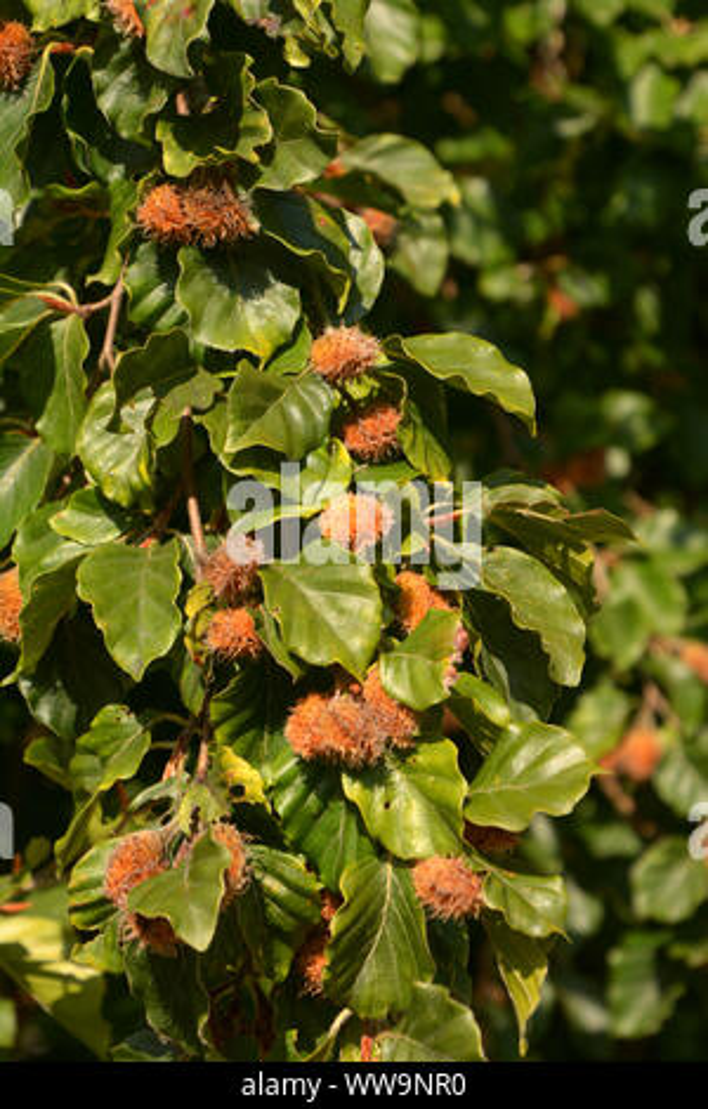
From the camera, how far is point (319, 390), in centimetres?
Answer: 82.2 cm from the camera.
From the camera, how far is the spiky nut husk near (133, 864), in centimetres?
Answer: 79.0 cm from the camera.
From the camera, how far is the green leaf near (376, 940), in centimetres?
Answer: 80.6 cm from the camera.
